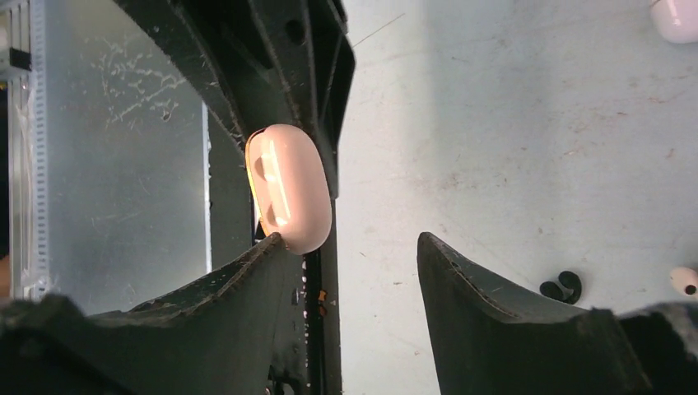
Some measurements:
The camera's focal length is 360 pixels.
Operator: Would it be false to say the black earbud near (570,281) is to the right of the pale earbud near (681,276) from the camera's view?
Robot: yes
Operator: Turned upside down by a half turn, would the image show the pale earbud near (681,276) in its right half?
Robot: no
